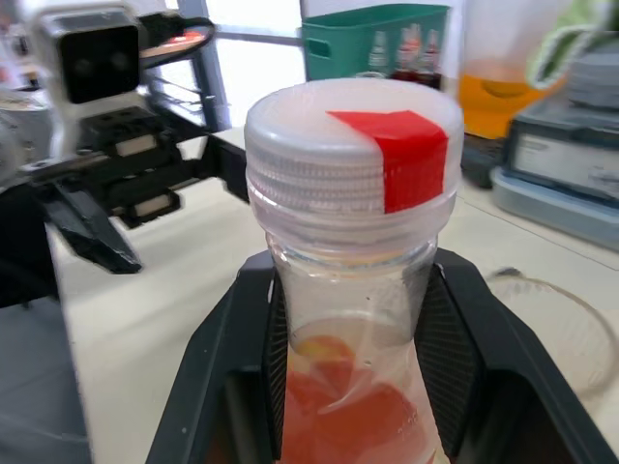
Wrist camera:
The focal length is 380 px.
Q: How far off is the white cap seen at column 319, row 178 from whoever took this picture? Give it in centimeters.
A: I'd say 5.8 centimeters.
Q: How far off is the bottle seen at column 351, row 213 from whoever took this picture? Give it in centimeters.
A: I'd say 6.0 centimeters.
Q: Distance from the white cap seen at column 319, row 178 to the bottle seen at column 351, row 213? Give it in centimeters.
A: 0.7 centimeters
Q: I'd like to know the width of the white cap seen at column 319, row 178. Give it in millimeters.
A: About 36 millimeters across.
